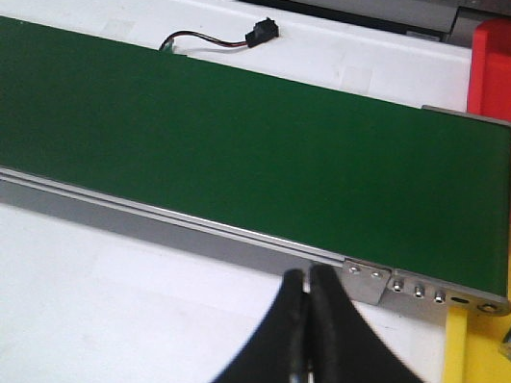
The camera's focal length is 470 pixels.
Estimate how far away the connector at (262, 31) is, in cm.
55.3
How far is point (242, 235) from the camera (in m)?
0.34
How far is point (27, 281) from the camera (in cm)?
38.3
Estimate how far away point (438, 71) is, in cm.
52.6
